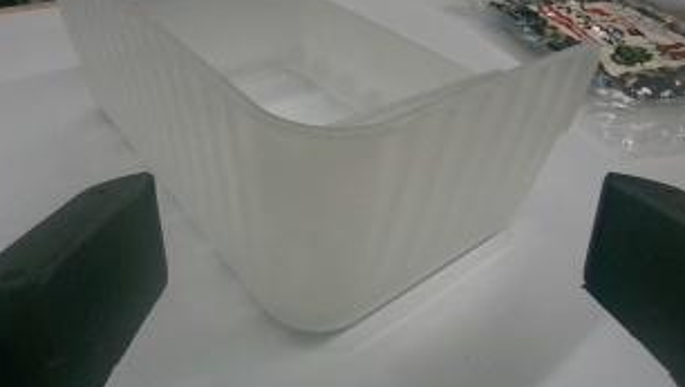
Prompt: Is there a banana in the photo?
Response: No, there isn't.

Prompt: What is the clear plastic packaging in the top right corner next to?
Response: A plastic bin

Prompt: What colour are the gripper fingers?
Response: The gripper fingers are black.

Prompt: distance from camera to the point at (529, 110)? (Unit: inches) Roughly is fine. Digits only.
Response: 6

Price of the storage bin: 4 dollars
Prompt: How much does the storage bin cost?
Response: The storage bin costs 4 dollars.

